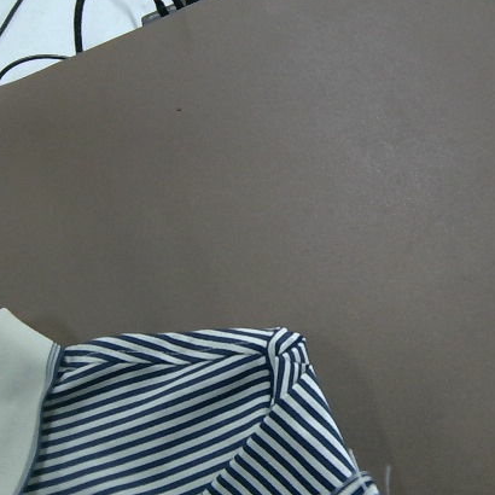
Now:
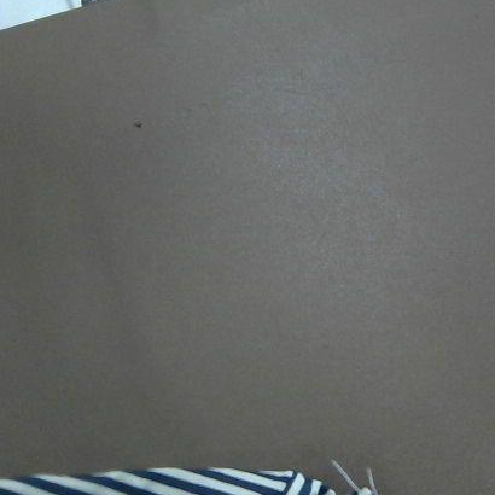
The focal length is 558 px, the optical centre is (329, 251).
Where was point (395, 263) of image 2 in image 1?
[357, 194]
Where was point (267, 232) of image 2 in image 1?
[267, 177]
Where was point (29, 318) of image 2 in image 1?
[113, 242]
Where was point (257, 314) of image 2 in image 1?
[260, 233]
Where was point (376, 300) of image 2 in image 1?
[342, 219]
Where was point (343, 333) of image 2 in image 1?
[318, 243]
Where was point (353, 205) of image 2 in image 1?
[328, 155]
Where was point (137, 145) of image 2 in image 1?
[179, 124]
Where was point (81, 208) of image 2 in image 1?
[143, 169]
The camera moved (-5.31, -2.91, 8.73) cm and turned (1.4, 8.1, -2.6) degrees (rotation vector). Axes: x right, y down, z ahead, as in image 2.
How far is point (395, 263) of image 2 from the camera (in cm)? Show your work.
Match in image 1: (357, 194)
Lens distortion: small
Corrected for the turn = (357, 194) rotated by (-1.4, -8.1, 2.6) degrees = (280, 207)
Shift in x = 280 - 395 = -115 px
Pixels from centre = 280 - 329 = -49 px
Depth = (focal length × move right - pixels from centre × move ahead) / shift = (558 × (-5.31) - (-49) × 8.73) / (-115) = (-2962.98 - (-427.77)) / (-115) = -2535.21 / (-115) = 22.0 cm
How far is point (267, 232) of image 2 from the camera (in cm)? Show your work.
Match in image 1: (267, 177)
Lens distortion: small
Corrected for the turn = (267, 177) rotated by (-1.4, -8.1, 2.6) degrees = (189, 185)
Shift in x = 189 - 267 = -78 px
Pixels from centre = 189 - 329 = -140 px
Depth = (focal length × move right - pixels from centre × move ahead) / shift = (558 × (-5.31) - (-140) × 8.73) / (-78) = (-2962.98 - (-1222.2)) / (-78) = -1740.78 / (-78) = 22.3 cm
